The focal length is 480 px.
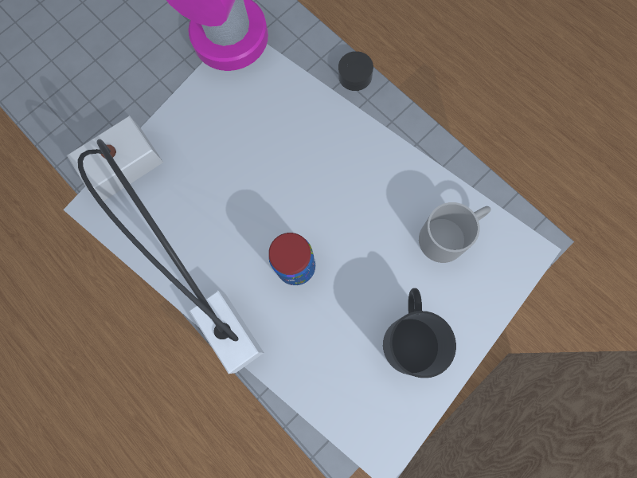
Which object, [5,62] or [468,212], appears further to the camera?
[5,62]

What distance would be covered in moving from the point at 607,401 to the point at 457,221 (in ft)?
1.360

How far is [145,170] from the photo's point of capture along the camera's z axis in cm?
80.4

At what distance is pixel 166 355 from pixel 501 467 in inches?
42.81

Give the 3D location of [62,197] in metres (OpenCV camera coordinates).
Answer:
(-0.929, -0.152, 1.755)

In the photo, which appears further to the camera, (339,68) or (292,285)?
(339,68)

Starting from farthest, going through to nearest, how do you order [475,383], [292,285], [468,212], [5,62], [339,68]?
[475,383] > [5,62] > [339,68] > [292,285] > [468,212]

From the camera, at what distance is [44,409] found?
1.581 meters

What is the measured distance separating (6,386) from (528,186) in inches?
74.45

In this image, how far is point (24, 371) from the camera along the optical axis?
161.3 cm

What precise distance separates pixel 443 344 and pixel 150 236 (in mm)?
488

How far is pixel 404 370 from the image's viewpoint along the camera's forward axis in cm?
62.0

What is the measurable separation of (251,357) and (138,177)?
1.188 feet

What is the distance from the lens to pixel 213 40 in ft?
2.692

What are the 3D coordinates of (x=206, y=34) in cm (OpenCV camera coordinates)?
(-19.0, -34.7, 82.2)

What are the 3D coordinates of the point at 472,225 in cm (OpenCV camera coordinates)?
(22.6, -2.0, 71.0)

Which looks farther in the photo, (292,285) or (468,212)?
(292,285)

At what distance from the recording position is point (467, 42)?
1.833 metres

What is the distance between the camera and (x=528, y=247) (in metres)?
0.759

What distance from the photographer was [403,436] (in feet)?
2.301

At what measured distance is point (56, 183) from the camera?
5.804ft

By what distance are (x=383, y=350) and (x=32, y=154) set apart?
5.426ft

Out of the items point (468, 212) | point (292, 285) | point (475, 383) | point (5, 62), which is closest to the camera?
point (468, 212)
